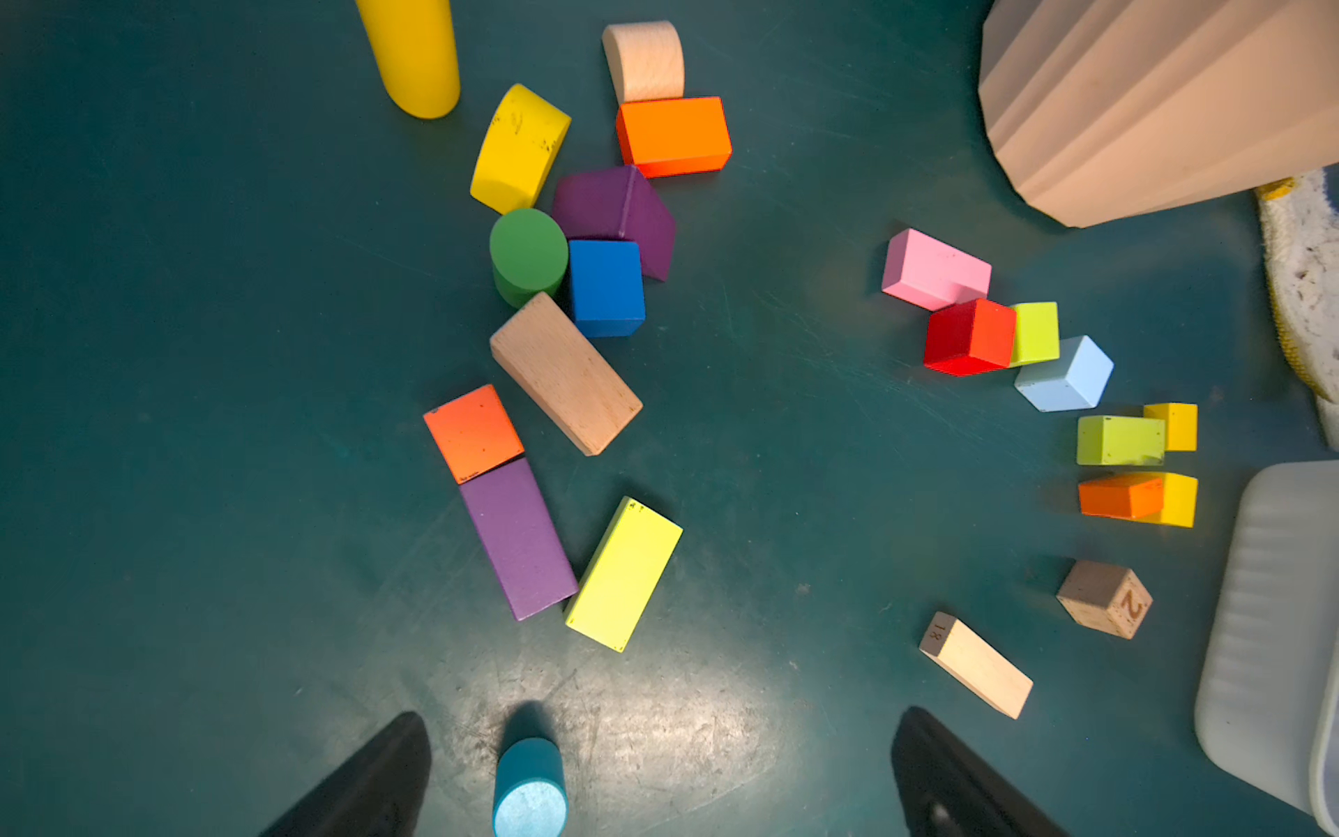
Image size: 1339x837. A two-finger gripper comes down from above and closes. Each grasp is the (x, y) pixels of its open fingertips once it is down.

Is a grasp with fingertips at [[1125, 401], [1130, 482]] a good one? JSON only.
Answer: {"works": false, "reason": "blocked"}

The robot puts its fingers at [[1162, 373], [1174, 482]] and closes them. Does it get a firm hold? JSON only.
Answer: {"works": true}

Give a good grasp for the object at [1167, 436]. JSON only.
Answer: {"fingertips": [[1126, 388], [1192, 458]]}

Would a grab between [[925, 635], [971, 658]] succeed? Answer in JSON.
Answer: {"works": false, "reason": "finger_hits_object"}

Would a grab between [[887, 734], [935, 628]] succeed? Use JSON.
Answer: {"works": false, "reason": "finger_hits_object"}

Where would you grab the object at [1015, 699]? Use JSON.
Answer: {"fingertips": [[950, 700], [986, 628]]}

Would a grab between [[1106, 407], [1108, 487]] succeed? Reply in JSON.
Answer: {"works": false, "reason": "finger_hits_object"}

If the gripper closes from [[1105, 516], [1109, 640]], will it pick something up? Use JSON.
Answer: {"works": false, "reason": "finger_hits_object"}

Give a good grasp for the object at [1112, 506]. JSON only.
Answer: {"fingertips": [[1117, 537], [1124, 456]]}

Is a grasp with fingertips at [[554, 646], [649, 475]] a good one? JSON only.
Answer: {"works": true}

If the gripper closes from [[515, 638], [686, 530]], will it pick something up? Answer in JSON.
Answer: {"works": true}

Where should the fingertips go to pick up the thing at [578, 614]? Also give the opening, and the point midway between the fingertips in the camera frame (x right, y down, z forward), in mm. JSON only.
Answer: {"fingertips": [[478, 610], [570, 474]], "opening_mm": 67, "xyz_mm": [-60, 36, 210]}

